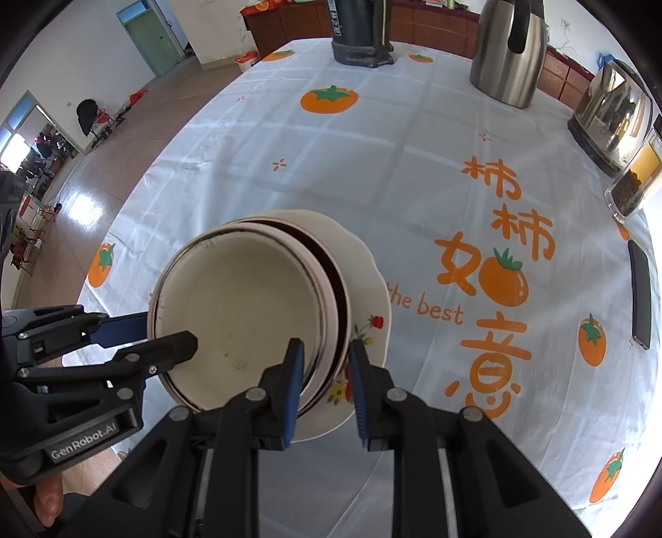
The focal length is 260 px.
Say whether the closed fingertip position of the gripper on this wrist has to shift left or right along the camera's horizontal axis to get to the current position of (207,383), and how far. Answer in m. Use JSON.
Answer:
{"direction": "left", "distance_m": 0.074}

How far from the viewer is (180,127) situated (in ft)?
6.226

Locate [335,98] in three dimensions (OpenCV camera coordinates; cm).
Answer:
(1.8, -28.5, 31.4)

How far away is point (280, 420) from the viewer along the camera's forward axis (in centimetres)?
7.1

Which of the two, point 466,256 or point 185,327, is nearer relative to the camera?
point 185,327

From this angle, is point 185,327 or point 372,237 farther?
point 372,237

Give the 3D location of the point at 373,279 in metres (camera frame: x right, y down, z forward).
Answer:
(0.034, -0.002, 0.171)

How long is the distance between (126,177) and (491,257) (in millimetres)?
2927

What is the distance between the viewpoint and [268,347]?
0.160m

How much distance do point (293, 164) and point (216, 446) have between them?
0.289 metres

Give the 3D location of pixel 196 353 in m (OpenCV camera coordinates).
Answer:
(-0.082, 0.045, 0.145)

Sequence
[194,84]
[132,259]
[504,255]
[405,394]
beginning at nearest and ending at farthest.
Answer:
[405,394]
[504,255]
[132,259]
[194,84]

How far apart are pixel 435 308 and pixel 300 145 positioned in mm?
246

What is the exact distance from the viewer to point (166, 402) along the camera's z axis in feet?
0.678

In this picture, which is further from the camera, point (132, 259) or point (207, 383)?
point (132, 259)

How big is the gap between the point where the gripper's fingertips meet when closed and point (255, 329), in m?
0.058

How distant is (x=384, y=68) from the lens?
33.8 centimetres

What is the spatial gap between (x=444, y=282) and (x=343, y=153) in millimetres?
184

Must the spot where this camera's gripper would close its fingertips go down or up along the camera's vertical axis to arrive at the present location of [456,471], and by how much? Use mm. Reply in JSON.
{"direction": "down", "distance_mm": 20}

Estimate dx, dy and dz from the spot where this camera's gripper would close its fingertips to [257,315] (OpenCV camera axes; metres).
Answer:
(-0.045, -0.015, 0.033)

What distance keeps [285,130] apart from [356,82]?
169 millimetres

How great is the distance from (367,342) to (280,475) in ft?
0.469

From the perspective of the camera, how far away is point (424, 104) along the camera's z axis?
28.5 cm

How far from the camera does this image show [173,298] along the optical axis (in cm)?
13.9

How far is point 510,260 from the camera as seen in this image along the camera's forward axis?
19.6 cm

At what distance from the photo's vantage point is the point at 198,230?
0.877 feet

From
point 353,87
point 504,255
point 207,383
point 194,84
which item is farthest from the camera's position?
point 194,84
